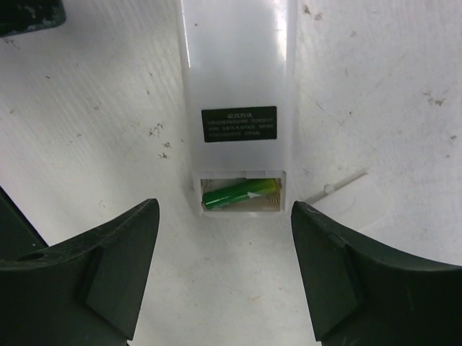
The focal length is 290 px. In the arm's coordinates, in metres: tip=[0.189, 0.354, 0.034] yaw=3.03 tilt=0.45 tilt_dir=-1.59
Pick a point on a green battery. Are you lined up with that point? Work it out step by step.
Green battery: pixel (254, 187)
Spot straight below the gripper: (225, 194)
Error right in the picture ≈ 0.017 m
Error up in the picture ≈ 0.005 m
Picture right, in the arm's axes = (cos(yaw), sin(yaw)) = (cos(3.03), sin(3.03)) = (-0.994, 0.111)
Picture up, in the arm's axes = (-sin(yaw), cos(yaw)) = (-0.111, -0.994)
Move = error right · picture right + error up · picture up = 0.017 · (-0.994, 0.111) + 0.005 · (-0.111, -0.994) = (-0.017, -0.003) m
Target = tip + move = (0.189, 0.354) + (-0.017, -0.003) = (0.172, 0.351) m
Length of the move = √((-0.017)² + (-0.003)²) = 0.017 m
Lined up (within 0.02 m)? 0.017 < 0.02, so yes
